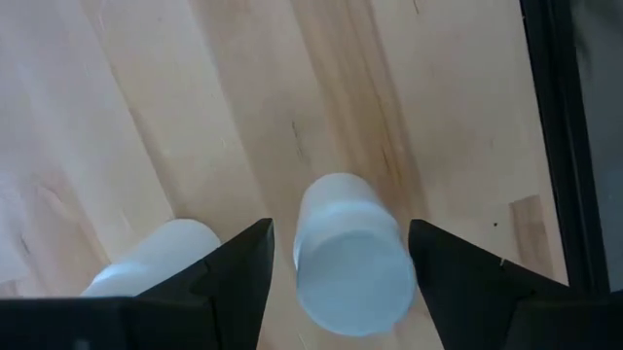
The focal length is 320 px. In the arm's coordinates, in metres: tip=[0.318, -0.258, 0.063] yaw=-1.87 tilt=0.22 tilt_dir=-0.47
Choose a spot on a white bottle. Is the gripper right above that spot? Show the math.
White bottle: at (355, 276)
Going straight down, the gripper lands at: (343, 233)
Error right in the image ≈ 0.000 m
Error up in the image ≈ -0.004 m
Image right, in the arm's axes = (cos(yaw), sin(yaw)) = (cos(-1.87), sin(-1.87)) = (-0.295, -0.956)
Image up, in the arm's axes = (-sin(yaw), cos(yaw)) = (0.956, -0.295)
Move = error right × image right + error up × image up = 0.000 × (-0.295, -0.956) + (-0.004) × (0.956, -0.295) = (-0.004, 0.001) m
Goal = tip + move = (0.318, -0.258) + (-0.004, 0.001) = (0.314, -0.257) m
Distance to move = √((-0.004)² + 0.001²) = 0.004 m
Lined up (within 0.02 m)? 0.004 < 0.02, so yes
